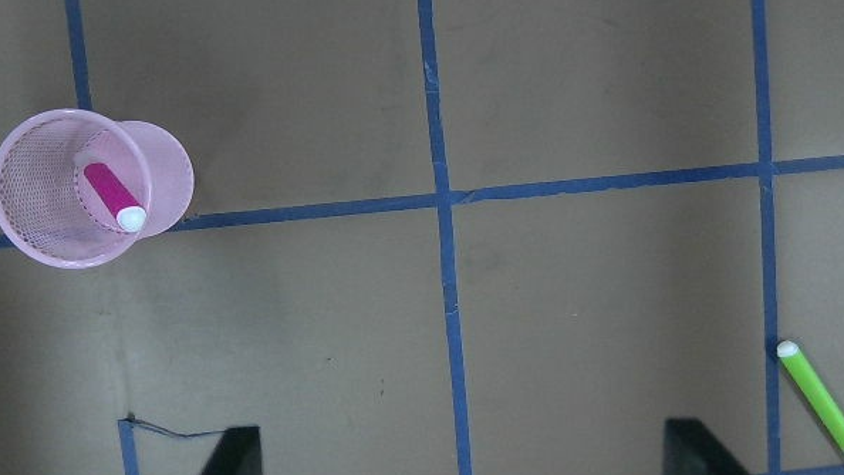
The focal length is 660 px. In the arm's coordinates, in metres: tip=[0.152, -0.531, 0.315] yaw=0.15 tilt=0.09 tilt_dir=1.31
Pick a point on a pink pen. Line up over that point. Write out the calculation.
Pink pen: at (130, 214)
Where the gripper would land: (412, 264)
Gap right in the image ≈ -0.156 m
Gap up in the image ≈ 0.047 m
Image right, in the arm's axes = (cos(yaw), sin(yaw)) = (cos(0.15), sin(0.15)) = (0.989, 0.149)
Image up, in the arm's axes = (-sin(yaw), cos(yaw)) = (-0.149, 0.989)
Move = gap right × image right + gap up × image up = -0.156 × (0.989, 0.149) + 0.047 × (-0.149, 0.989) = (-0.161, 0.023) m
New position = tip + move = (0.152, -0.531) + (-0.161, 0.023) = (-0.009, -0.508) m
Length of the move = √((-0.161)² + 0.023²) = 0.163 m
Lined up already (within 0.02 m)? 0.163 ≥ 0.02, so no
